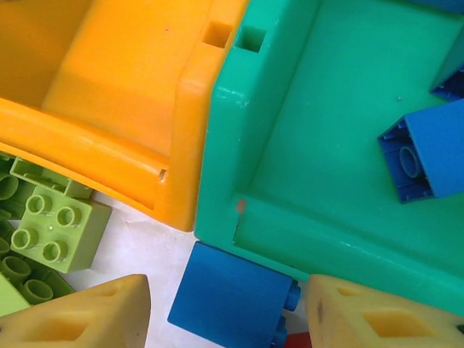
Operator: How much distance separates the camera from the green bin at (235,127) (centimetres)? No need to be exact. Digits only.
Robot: 9
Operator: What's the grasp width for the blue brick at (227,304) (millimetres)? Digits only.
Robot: 43
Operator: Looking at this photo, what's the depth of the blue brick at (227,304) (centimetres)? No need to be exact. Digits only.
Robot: 12
